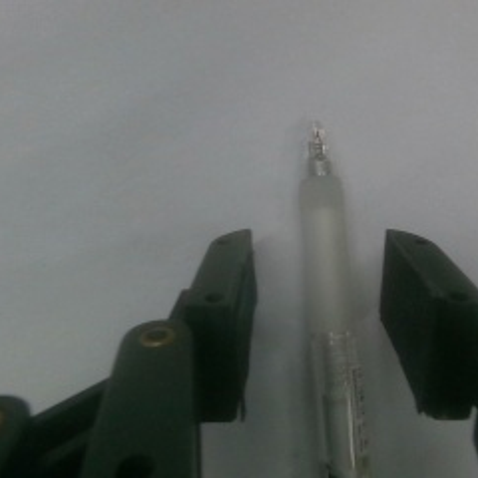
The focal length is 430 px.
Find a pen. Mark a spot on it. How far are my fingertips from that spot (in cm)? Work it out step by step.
Where the fingertips would meet: at (313, 267), depth ≈ 11.4 cm
Pen: at (337, 371), depth ≈ 10.8 cm
Ahead = object depth - fingertip depth = 10.8 - 11.4 = -0.6 cm
Right of the fingertips ≈ 0.6 cm
Down from the fingertips ≈ 2.6 cm
Total distance = sqrt(ahead^2 + right^2 + down^2) = sqrt((-0.6)^2 + 0.6^2 + 2.6^2) = 2.7 cm
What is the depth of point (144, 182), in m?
0.118
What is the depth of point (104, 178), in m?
0.118
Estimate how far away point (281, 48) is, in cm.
12.6
